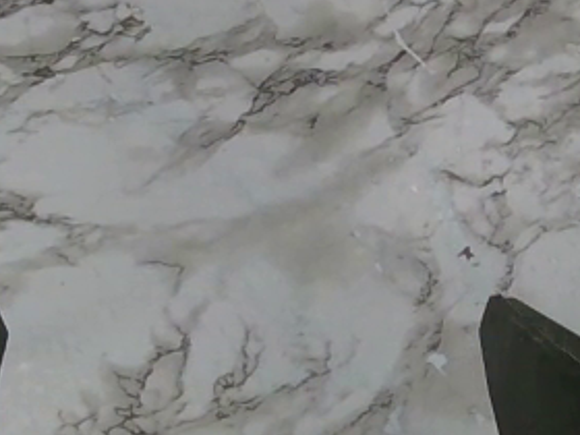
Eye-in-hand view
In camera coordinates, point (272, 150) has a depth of 337 millimeters.
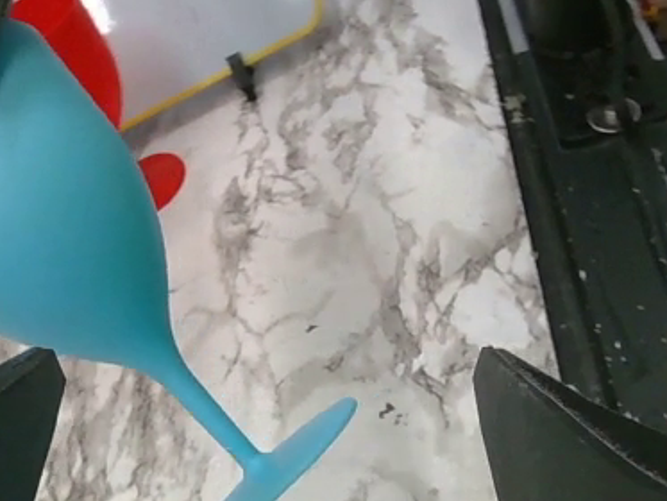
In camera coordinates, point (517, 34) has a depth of 546 millimeters.
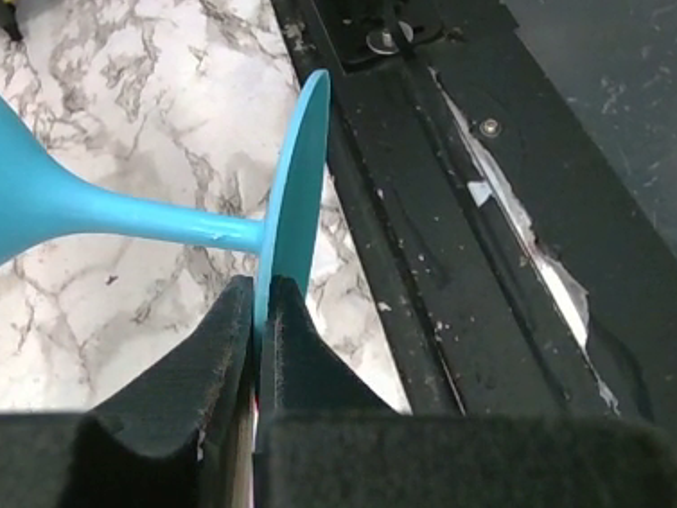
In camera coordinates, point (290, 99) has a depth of 451 millimeters.
